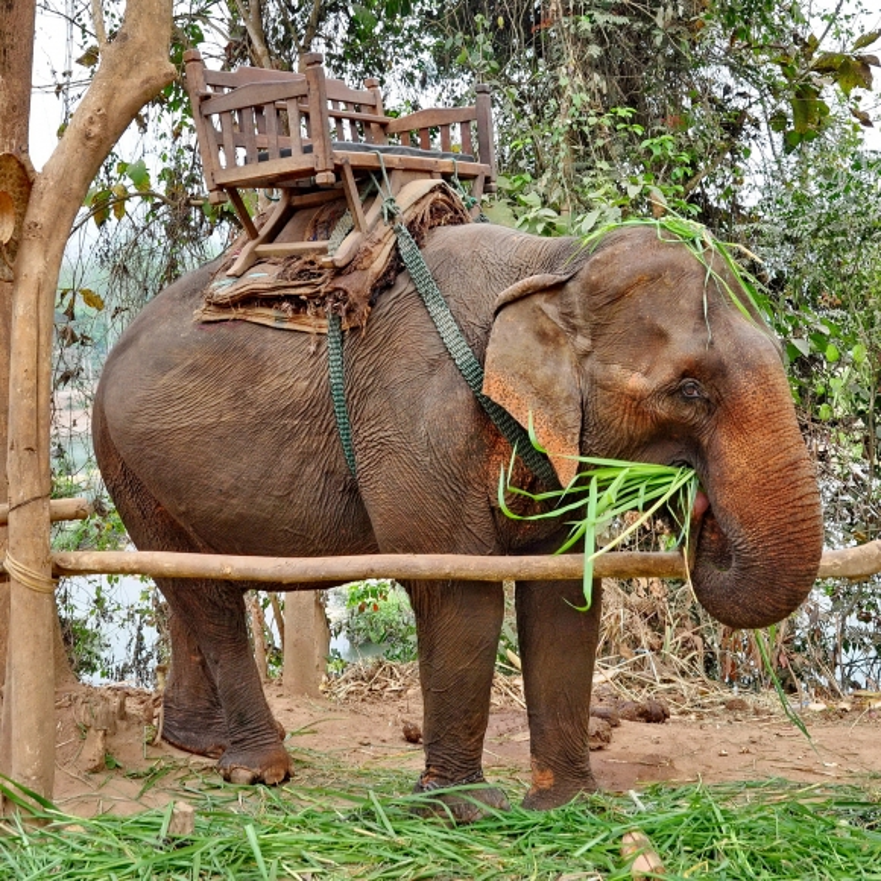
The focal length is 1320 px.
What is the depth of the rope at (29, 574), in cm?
372.1
